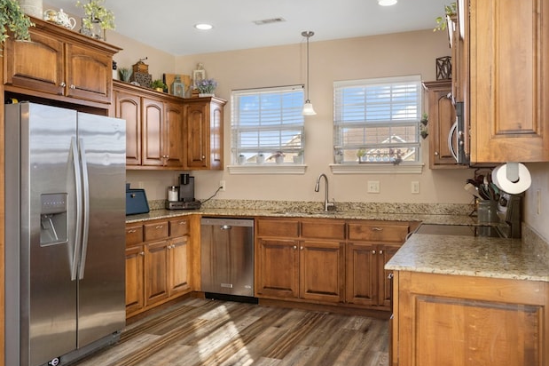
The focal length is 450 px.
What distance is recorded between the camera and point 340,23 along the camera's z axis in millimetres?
4155

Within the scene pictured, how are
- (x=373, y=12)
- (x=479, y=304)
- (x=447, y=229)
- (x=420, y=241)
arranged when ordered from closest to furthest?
(x=479, y=304)
(x=420, y=241)
(x=447, y=229)
(x=373, y=12)

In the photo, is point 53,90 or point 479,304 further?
point 53,90

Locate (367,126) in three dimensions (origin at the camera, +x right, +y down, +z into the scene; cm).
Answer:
(94, -57, 458)

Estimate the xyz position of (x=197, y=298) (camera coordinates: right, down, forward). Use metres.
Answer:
(-0.79, 1.17, 4.66)

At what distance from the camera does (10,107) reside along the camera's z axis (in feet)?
8.82

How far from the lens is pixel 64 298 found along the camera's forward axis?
9.48 feet

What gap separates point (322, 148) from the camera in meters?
4.72

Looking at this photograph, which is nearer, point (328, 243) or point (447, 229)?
point (447, 229)

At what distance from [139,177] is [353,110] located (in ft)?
7.50

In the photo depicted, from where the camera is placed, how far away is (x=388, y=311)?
155 inches

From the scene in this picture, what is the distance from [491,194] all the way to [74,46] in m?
3.25

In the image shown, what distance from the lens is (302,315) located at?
409cm

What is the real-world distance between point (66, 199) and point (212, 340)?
1.48 metres

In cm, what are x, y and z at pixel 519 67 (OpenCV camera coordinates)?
(98, -47, 182)

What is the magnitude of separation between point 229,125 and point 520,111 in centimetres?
363

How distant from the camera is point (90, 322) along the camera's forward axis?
3.10m

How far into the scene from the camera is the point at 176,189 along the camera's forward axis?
5037mm

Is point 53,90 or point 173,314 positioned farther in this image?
point 173,314

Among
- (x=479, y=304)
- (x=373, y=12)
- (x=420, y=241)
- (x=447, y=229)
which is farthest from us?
(x=373, y=12)

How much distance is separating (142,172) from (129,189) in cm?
34

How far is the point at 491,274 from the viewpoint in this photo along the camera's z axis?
71.0 inches

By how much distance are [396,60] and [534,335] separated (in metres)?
3.21
